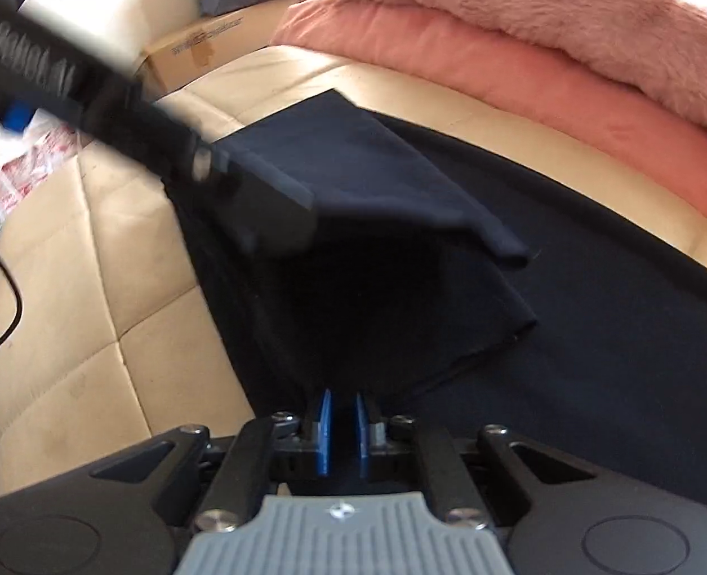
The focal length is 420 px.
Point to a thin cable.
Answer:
(19,303)

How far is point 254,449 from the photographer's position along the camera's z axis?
0.258 feet

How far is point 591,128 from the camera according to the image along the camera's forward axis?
0.27 m

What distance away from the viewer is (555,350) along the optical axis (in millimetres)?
166

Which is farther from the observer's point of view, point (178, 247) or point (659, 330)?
point (178, 247)

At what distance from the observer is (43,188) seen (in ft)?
1.42

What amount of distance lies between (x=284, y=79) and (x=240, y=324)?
0.35m

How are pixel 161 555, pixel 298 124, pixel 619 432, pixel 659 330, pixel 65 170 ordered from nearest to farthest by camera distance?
pixel 161 555, pixel 619 432, pixel 659 330, pixel 298 124, pixel 65 170

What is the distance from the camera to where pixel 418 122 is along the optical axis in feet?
1.04

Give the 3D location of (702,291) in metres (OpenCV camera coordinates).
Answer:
(0.181, 0.000, 0.162)

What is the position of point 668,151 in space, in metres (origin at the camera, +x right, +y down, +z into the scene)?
(0.232, -0.102, 0.234)

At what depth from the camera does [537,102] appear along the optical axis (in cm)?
30.5

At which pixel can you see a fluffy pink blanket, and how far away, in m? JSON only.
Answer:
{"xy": [574, 14], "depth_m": 0.267}

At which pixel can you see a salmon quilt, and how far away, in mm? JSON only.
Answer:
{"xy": [545, 100], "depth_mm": 302}

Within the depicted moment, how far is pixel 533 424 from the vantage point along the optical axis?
0.483ft

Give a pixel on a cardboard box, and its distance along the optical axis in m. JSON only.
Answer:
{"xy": [214, 49], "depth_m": 1.056}

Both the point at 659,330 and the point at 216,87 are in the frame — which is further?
the point at 216,87

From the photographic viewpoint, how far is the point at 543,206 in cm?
22.1

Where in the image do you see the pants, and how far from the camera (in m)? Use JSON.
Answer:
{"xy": [601, 343], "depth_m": 0.163}

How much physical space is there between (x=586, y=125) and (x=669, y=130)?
2.79 inches

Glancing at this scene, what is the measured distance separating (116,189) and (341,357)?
324mm

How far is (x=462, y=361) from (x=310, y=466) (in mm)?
87
